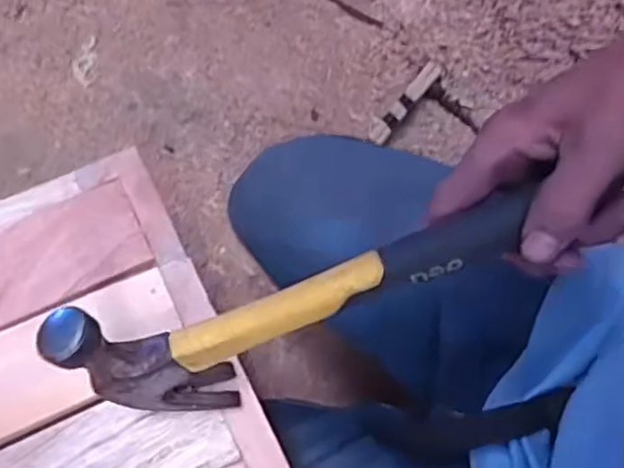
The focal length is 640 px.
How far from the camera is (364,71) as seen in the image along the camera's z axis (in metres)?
0.941

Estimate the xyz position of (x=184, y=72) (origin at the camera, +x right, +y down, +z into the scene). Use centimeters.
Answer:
(-18.5, -23.3, 91.9)

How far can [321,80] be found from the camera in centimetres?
93.5

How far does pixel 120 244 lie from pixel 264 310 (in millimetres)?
161

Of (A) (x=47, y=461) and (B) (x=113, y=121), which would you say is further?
(B) (x=113, y=121)

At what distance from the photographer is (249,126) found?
0.907 meters

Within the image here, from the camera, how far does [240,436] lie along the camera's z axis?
40.3 centimetres

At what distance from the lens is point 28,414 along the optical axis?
1.331 feet

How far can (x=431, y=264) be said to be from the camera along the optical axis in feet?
1.123

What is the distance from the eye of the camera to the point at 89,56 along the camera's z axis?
2.956ft

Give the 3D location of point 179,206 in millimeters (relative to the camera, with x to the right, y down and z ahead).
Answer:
(-182, -37, 872)

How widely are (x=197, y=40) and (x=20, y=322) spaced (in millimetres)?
615

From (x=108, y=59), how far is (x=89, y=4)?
0.311 ft

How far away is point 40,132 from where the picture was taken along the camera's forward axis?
34.44 inches

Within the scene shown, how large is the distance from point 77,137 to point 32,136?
59mm

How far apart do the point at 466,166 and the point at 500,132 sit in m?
0.024

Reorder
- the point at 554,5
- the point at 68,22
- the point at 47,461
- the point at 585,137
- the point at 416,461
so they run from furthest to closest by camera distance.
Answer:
the point at 68,22
the point at 554,5
the point at 416,461
the point at 47,461
the point at 585,137

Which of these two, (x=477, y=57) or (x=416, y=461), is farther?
(x=477, y=57)

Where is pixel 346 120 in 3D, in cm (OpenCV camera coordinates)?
(5.0, -16.5, 92.1)

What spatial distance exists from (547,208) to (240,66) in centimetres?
69.7

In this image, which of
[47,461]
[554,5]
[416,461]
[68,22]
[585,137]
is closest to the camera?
[585,137]

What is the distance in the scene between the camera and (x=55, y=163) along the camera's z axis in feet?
2.873

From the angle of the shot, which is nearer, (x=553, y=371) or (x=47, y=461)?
(x=47, y=461)
